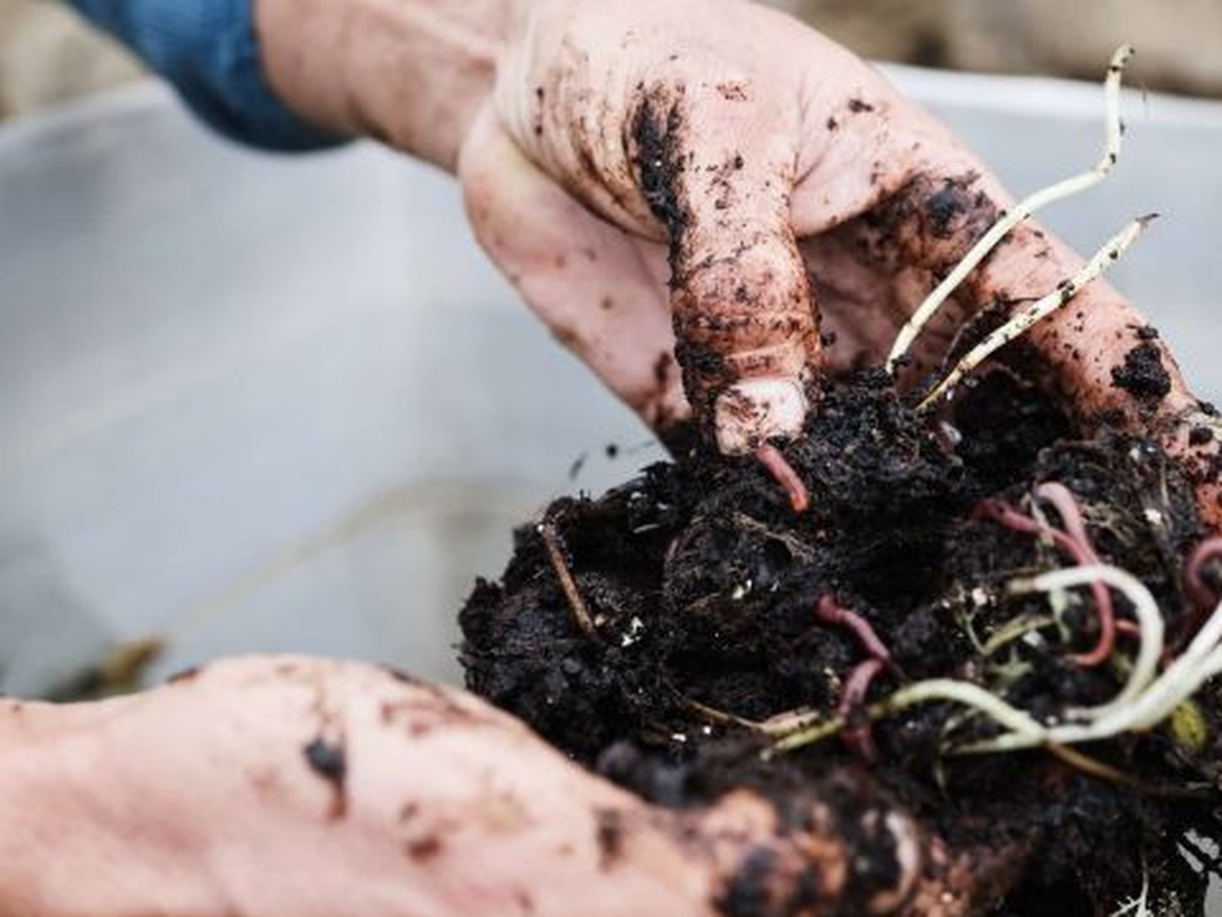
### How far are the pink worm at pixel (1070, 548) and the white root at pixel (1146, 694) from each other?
They're about 1.2 inches apart.

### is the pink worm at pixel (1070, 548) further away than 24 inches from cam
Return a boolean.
False

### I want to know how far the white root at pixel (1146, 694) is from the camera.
I'd say 16.7 inches.

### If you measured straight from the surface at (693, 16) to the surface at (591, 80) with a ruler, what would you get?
It comes to 1.1 inches.

